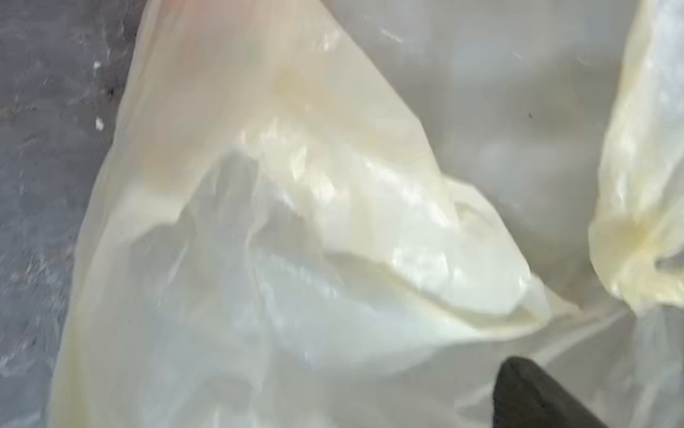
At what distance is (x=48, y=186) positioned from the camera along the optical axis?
0.700ft

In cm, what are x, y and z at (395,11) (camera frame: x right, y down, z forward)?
(2.6, -9.5, 26.8)

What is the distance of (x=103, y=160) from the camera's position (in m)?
0.221

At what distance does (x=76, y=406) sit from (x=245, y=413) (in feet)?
0.233

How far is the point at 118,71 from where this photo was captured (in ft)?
0.719

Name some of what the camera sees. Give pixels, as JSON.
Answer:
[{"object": "plastic bag", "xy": [394, 145]}]

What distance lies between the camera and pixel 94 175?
0.721ft

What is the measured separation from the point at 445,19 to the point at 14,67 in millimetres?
208

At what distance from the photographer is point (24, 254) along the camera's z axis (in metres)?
0.213

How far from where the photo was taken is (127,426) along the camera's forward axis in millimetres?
235

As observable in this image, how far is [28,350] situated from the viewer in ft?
0.712

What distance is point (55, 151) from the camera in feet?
0.698

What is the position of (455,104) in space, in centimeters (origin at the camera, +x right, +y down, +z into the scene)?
(5.5, -5.3, 28.3)

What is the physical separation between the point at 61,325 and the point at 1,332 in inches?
0.91
